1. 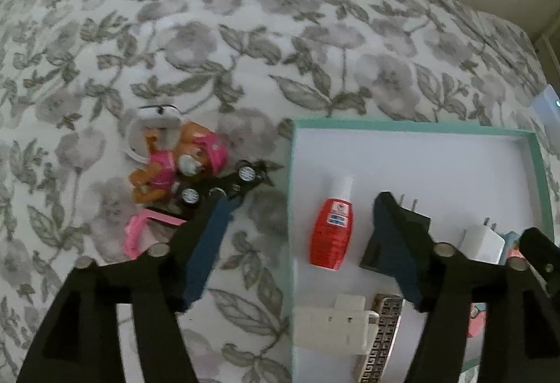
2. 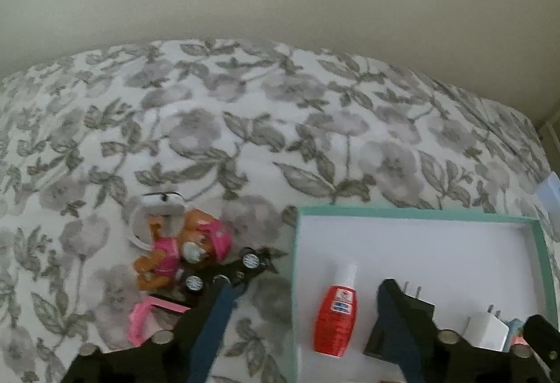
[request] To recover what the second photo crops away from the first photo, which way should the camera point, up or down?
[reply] down
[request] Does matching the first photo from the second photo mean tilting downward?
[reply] yes
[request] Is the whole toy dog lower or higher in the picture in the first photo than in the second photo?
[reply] higher
